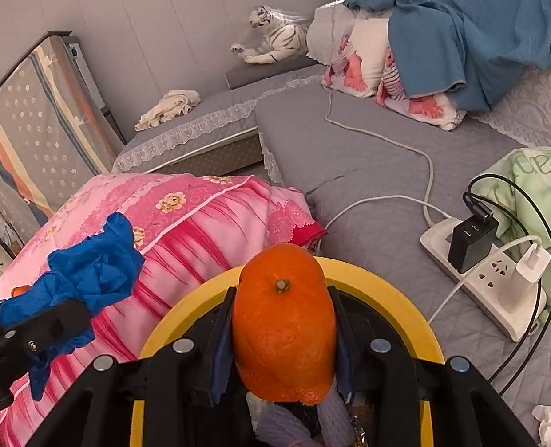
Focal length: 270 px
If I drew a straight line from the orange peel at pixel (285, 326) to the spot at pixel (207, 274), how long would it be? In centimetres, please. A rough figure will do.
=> 26 cm
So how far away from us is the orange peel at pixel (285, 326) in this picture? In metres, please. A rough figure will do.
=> 0.08 m
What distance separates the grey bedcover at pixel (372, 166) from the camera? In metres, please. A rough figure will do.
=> 0.55 m
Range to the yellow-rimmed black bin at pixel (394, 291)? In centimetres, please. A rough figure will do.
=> 20 cm
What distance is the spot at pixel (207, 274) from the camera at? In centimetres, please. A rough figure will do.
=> 32 cm
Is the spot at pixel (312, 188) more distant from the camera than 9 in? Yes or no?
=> yes
